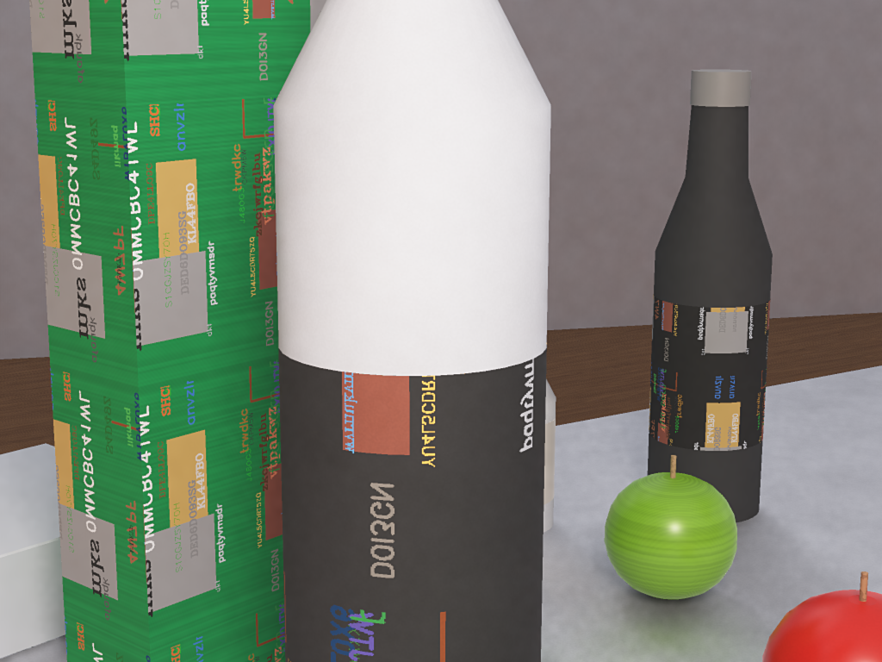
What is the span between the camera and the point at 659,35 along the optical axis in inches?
162.82

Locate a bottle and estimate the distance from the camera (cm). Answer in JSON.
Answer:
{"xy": [712, 305], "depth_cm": 73.8}

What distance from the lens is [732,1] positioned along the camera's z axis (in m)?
4.167

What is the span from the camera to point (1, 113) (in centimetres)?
374.8

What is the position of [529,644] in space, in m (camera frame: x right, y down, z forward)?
(0.029, 0.103, 0.484)

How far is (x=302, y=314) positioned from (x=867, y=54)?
414.3 centimetres

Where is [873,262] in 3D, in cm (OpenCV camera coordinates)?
(131.3, -20.8, 445.6)

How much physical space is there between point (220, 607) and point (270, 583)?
26 millimetres

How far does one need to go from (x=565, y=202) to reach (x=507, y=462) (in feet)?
12.305

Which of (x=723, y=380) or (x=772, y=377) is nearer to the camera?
(x=723, y=380)

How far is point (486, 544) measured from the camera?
459mm

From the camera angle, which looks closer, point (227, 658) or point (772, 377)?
point (227, 658)

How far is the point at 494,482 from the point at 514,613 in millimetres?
47

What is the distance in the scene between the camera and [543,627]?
638 mm

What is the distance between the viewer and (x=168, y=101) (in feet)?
1.668

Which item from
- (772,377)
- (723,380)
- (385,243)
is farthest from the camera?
(772,377)

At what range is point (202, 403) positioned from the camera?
0.540 m

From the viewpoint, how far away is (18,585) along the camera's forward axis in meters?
0.605
